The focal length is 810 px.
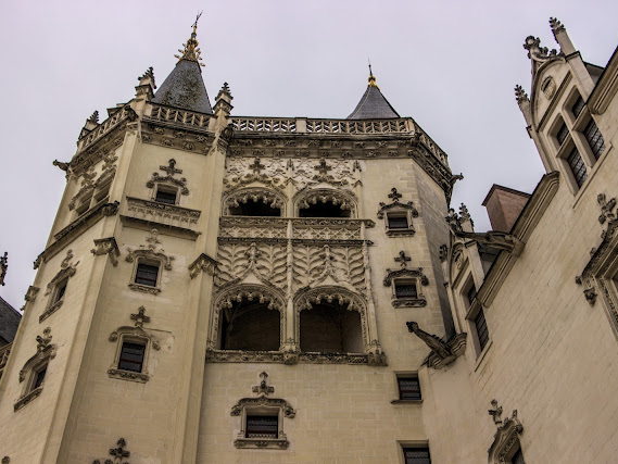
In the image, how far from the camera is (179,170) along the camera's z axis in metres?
24.9

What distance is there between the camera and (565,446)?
1375 centimetres

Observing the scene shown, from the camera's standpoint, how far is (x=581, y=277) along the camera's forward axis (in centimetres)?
1425

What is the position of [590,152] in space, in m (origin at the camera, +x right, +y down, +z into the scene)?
(5.27, -1.48, 15.32)

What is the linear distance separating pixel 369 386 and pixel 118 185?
9525 millimetres

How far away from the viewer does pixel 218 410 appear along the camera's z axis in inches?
738

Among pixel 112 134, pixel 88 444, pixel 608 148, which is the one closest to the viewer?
pixel 608 148

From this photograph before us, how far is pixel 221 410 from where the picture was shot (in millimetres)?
18734

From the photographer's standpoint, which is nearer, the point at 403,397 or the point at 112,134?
the point at 403,397

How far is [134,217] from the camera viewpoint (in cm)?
2259

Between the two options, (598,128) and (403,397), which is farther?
(403,397)

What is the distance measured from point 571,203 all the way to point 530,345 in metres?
2.79

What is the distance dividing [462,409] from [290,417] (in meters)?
3.89

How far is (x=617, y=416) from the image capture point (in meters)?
12.5

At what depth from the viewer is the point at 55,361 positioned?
1881 cm

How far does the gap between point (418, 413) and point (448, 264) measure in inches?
151

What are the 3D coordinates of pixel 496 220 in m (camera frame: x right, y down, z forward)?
(4.85, -0.31, 21.10)

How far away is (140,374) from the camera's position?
18688 millimetres

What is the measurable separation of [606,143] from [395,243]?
924cm

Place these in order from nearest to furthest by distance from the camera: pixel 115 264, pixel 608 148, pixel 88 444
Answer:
pixel 608 148
pixel 88 444
pixel 115 264

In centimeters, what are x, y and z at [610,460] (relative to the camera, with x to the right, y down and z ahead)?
(459, 347, 1245)

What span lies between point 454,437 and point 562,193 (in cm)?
575
